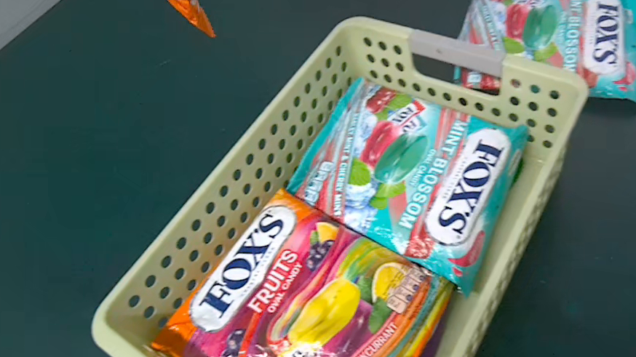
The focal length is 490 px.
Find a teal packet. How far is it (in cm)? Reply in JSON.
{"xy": [405, 171], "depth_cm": 37.1}
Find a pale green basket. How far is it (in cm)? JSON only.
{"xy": [541, 95], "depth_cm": 36.2}
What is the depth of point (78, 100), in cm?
55.8
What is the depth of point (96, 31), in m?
0.630
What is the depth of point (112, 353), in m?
0.284
